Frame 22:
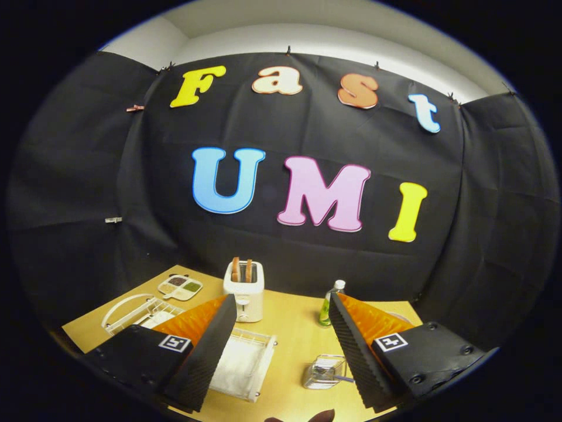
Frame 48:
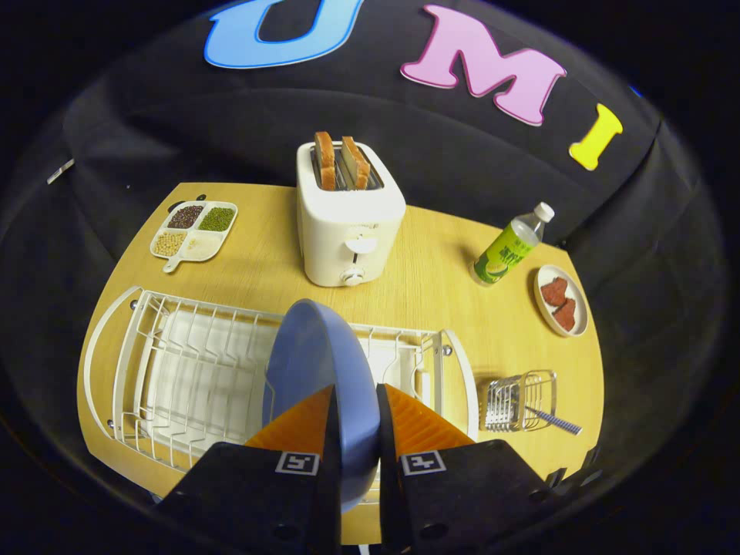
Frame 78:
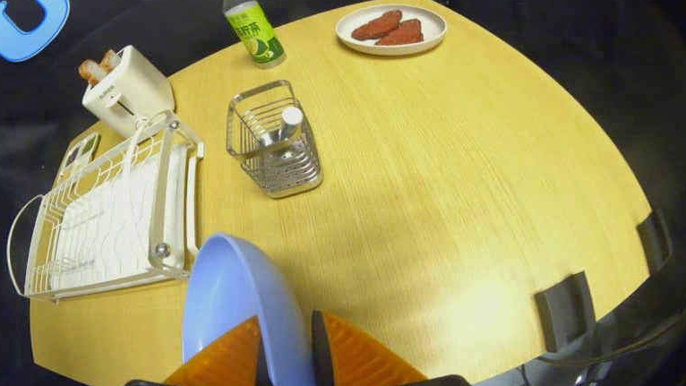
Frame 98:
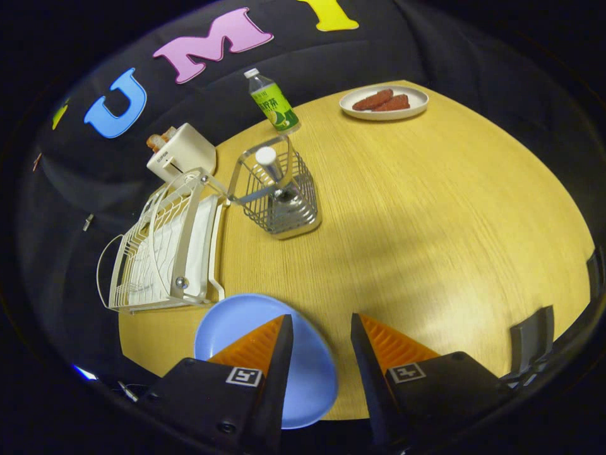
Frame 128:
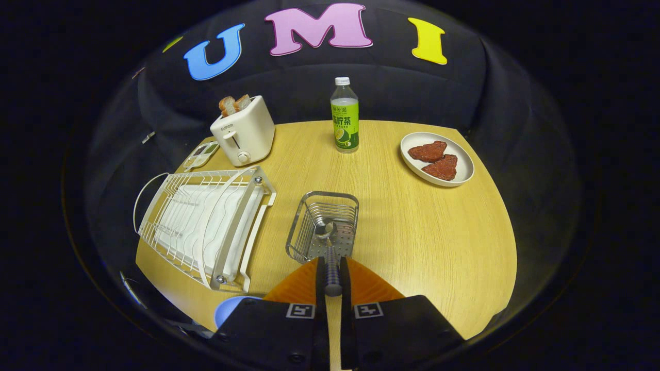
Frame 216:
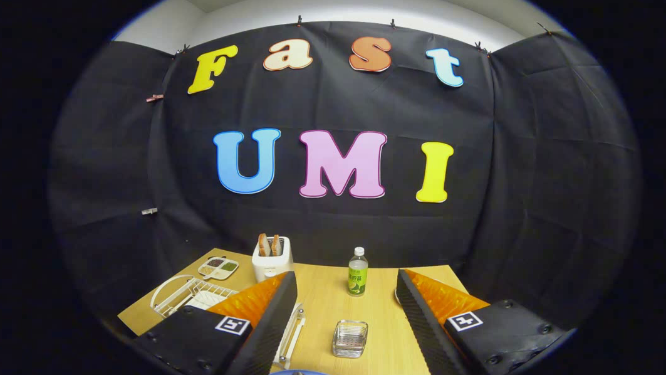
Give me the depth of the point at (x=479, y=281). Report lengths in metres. about 0.776 meters
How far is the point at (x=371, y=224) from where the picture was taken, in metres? about 0.866 meters
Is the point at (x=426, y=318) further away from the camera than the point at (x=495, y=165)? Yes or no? no
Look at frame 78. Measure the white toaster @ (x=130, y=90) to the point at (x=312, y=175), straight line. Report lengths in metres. about 0.390 meters
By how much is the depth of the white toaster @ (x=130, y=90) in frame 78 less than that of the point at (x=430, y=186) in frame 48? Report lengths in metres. 0.193 meters
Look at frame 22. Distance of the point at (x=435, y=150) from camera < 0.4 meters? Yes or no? no
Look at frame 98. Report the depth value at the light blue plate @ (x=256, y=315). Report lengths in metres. about 0.214 meters
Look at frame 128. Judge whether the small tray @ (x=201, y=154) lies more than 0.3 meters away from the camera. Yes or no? yes
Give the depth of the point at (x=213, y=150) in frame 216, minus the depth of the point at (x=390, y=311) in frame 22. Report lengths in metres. 0.257 meters
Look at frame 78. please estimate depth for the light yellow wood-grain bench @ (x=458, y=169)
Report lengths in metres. about 0.297 meters
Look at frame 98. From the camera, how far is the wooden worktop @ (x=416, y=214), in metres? about 0.202 meters
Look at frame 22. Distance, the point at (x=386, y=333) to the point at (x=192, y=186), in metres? about 0.881 meters
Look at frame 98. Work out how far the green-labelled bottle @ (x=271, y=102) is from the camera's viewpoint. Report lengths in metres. about 0.361 meters
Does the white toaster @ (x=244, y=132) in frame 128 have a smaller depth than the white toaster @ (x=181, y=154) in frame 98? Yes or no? yes
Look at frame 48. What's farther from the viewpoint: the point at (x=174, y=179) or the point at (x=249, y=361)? the point at (x=174, y=179)
